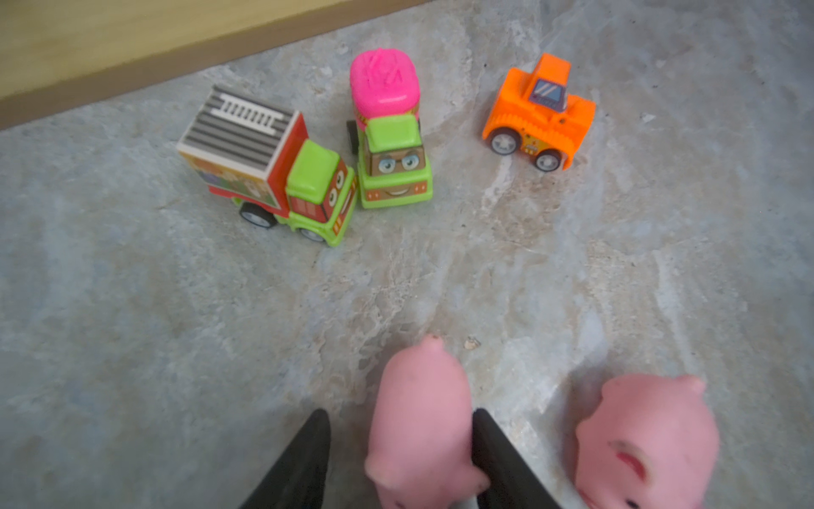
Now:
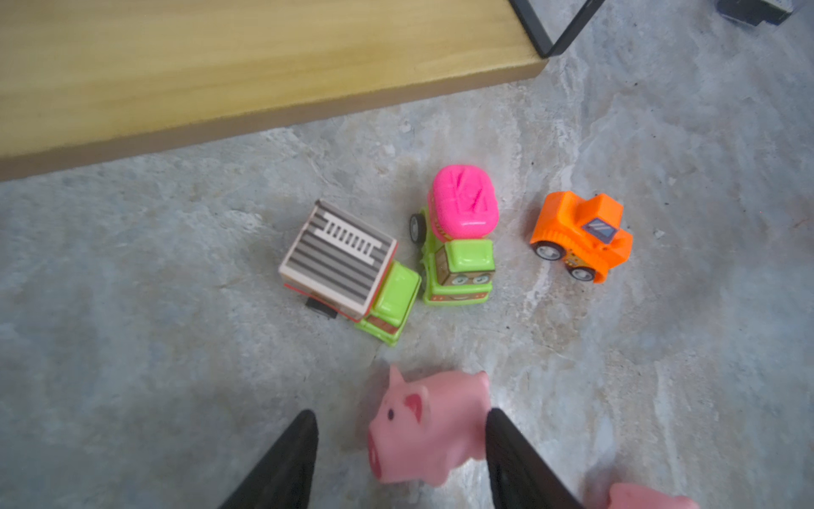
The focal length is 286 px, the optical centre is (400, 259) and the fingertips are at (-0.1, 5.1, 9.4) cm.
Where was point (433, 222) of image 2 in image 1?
[354, 114]
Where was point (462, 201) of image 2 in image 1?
[374, 77]
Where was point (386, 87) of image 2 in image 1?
[314, 8]
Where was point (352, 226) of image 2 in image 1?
[250, 103]
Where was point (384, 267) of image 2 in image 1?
[286, 136]
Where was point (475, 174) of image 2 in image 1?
[391, 54]
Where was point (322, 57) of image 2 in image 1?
out of view
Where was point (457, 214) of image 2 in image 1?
[369, 90]
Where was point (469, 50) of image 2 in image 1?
out of view
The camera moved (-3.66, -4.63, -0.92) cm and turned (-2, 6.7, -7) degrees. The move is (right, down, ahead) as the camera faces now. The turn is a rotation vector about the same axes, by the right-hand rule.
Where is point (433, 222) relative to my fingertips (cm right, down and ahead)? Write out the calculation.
Same point in image 1: (354, 114)
Lens distortion: small
Corrected for the turn = (354, 114) rotated by (2, -6.7, 7) degrees = (337, 91)
Shift in y = 91 − 222 = -131 px
Pixels from centre = 91 − 259 = -168 px
Depth = (focal length × move down − pixels from centre × move ahead) / shift = (286 × (-4.63) − (-168) × (-0.92)) / (-131) = (-1324.18 − 154.56) / (-131) = -1478.74 / (-131) = 11.3 cm
Right of the camera = (x − centre x) × depth / focal length = (433 − 400) × 11.3 / 286 = 1.3 cm
Down from the camera = (y − centre y) × depth / focal length = (222 − 259) × 11.3 / 286 = -1.5 cm
From the fingertips = (right, down, depth) − fingertips = (1.3, -1.5, 11.3) − (-0.1, 5.1, 9.4) = (1.4, -6.6, 1.9) cm
Between the fingers? no
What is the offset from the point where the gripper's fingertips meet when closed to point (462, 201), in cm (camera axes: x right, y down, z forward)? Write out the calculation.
Same point in image 1: (374, 77)
Lens distortion: small
Corrected for the turn = (374, 77) rotated by (2, -6.7, 7) degrees = (363, 56)
Shift in y = 56 − 201 = -145 px
Pixels from centre = 56 − 259 = -203 px
Depth = (focal length × move down − pixels from centre × move ahead) / shift = (286 × (-4.63) − (-203) × (-0.92)) / (-145) = (-1324.18 − 186.76) / (-145) = -1510.94 / (-145) = 10.4 cm
Right of the camera = (x − centre x) × depth / focal length = (462 − 400) × 10.4 / 286 = 2.3 cm
Down from the camera = (y − centre y) × depth / focal length = (201 − 259) × 10.4 / 286 = -2.1 cm
From the fingertips = (right, down, depth) − fingertips = (2.3, -2.1, 10.4) − (-0.1, 5.1, 9.4) = (2.4, -7.2, 1.0) cm
Between the fingers? no
